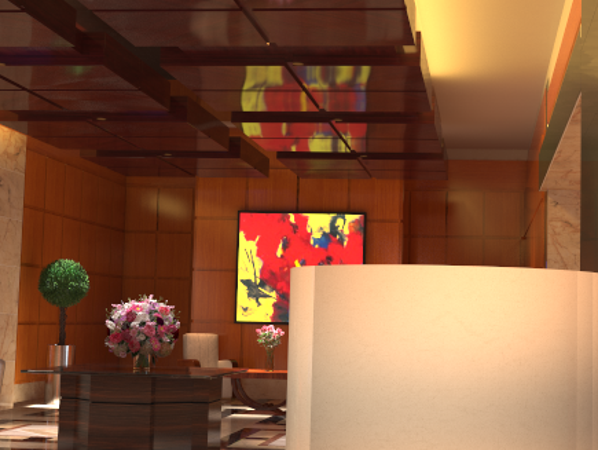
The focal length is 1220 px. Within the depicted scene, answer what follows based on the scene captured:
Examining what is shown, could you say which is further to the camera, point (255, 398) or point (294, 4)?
point (255, 398)

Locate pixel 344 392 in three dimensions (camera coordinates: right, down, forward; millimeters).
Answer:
(43, 160, 1163)

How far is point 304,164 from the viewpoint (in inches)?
643

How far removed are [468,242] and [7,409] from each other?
8.49 m

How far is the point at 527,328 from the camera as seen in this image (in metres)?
1.13

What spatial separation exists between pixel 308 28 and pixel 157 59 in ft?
18.9

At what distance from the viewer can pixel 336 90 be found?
11.0m

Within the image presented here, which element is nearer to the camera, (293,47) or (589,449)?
(589,449)

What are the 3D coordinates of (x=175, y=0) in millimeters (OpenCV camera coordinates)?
(-813, -1476, 8020)

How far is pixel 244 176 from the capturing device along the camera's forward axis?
17952 millimetres

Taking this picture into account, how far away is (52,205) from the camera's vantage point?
17.9 m

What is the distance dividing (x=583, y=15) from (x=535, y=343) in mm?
6829

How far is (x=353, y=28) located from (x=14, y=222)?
8.18m

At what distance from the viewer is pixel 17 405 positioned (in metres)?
16.2

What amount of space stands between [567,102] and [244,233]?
10.2m

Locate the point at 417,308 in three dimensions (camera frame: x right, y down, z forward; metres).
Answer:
(0.11, 0.08, 1.13)

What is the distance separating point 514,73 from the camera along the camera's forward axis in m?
14.3

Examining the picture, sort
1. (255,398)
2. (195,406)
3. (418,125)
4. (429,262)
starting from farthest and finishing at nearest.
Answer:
1. (429,262)
2. (255,398)
3. (418,125)
4. (195,406)

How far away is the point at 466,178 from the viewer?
2065 centimetres

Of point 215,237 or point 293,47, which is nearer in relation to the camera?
point 293,47

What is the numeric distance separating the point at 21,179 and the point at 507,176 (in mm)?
8560

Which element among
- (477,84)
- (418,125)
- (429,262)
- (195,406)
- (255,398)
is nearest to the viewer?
(195,406)

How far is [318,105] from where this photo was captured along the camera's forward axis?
11.9 meters
